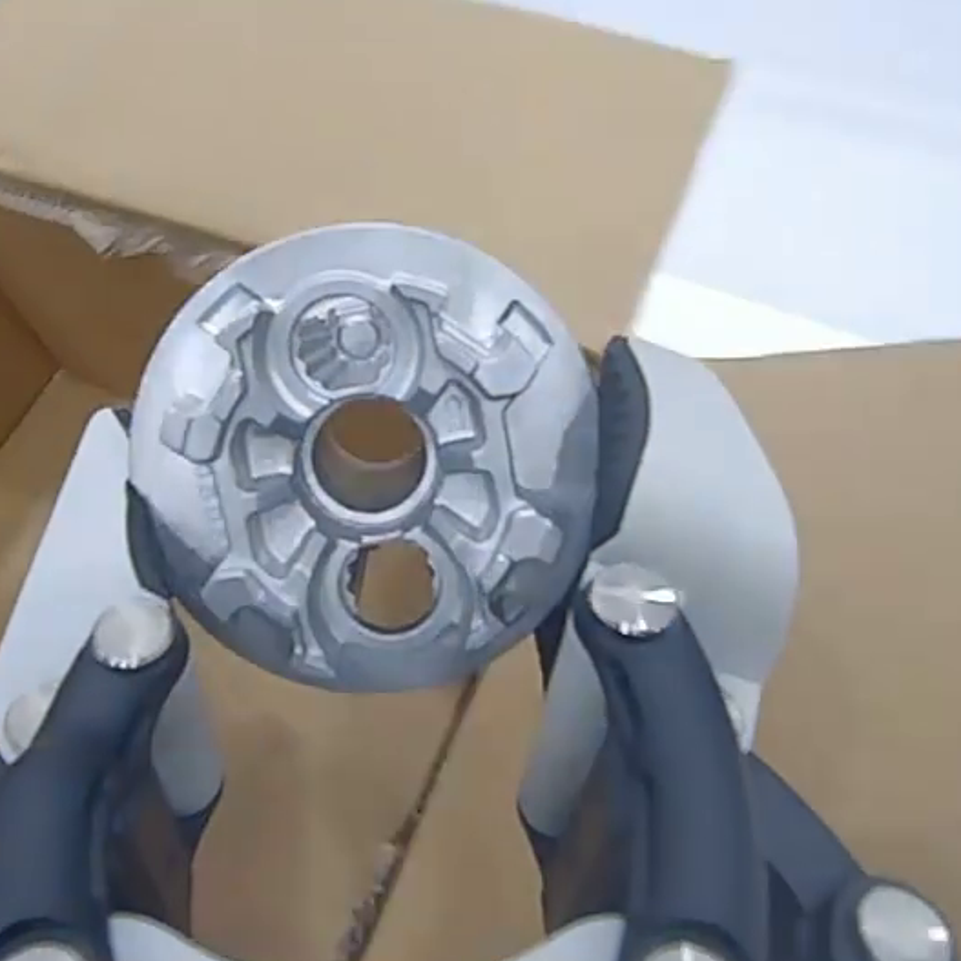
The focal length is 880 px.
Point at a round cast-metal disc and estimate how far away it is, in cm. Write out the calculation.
Location: (283, 434)
Opposite edges: (362, 225), (362, 692)
Span in pixels = 692 − 225 = 467 px
Physical span ≈ 5.5 cm
Depth = focal length × physical span / span in pixels = 880 × 5.5 / 467 = 10.4 cm
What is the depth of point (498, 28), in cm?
31.0
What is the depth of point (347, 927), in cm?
31.6
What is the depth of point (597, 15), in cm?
158.2
